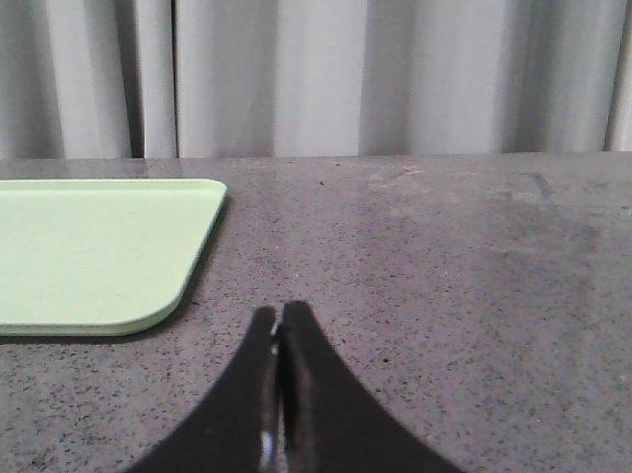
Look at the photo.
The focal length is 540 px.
- Right or left: which way to slide the gripper toward the tray near column 68, row 256?
- left
- Tool tip moves 20 cm along its heading. Still short of the tray near column 68, row 256 afterwards?
- yep
